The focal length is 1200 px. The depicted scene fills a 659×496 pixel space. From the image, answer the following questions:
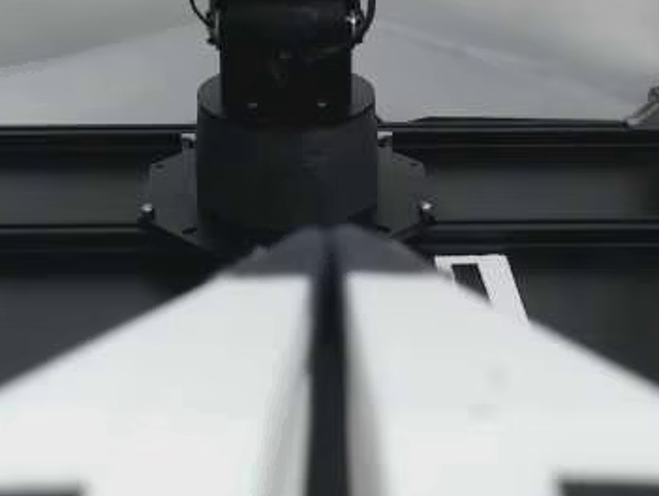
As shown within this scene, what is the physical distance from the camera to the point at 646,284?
72.3 centimetres

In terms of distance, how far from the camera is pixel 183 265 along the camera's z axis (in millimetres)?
741

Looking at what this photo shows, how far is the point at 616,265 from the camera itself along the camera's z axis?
0.742 m

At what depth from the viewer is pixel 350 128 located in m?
0.662

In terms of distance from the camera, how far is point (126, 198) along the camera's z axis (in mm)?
837

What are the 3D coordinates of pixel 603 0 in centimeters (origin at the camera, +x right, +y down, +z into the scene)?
(21.9, -19.8, 95.1)

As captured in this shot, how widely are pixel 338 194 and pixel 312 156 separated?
33 mm

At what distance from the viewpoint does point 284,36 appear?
2.021 feet

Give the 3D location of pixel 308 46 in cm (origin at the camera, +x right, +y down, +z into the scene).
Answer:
(-1.1, -10.5, 62.1)

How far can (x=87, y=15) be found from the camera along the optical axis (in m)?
0.982

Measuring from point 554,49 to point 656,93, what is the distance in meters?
0.089

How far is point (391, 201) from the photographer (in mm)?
744

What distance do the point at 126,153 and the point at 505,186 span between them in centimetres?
28.5

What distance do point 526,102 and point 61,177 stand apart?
39.3cm

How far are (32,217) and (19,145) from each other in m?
0.113

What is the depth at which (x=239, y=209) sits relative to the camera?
68.2 centimetres

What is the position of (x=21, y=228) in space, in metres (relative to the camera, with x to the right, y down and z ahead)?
(-0.196, -0.013, 0.763)

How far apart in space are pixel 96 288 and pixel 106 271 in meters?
0.019
